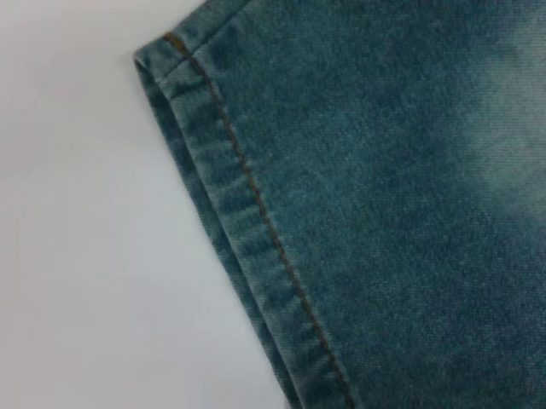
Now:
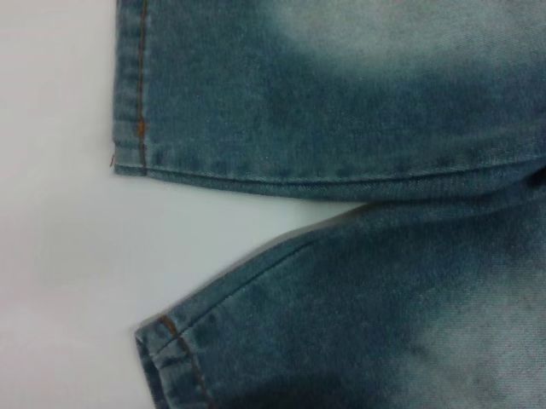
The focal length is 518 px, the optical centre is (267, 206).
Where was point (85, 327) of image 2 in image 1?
[54, 27]
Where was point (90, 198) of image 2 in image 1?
out of view
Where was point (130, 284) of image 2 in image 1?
out of view
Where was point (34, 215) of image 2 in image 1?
out of view
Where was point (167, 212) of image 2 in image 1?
out of view
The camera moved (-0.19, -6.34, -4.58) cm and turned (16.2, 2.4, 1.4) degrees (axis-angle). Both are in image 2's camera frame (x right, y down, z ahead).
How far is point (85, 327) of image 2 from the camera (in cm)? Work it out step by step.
In image 1: (54, 27)
Lens distortion: small
Corrected for the turn = (54, 27) rotated by (-16.2, -2.4, -1.4) degrees = (38, 184)
Disparity in y = 184 − 327 = -143 px
Pixels from centre = 184 − 206 = -22 px
Depth = (focal length × move down − pixels from centre × move ahead) ÷ disparity = (518 × (-6.34) − (-22) × (-4.58)) ÷ (-143) = (-3284.12 − 100.76) ÷ (-143) = -3384.88 ÷ (-143) = 23.7 cm
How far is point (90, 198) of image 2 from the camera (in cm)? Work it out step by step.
In image 1: out of view, so can't triangulate
Estimated depth ≈ 25.4 cm
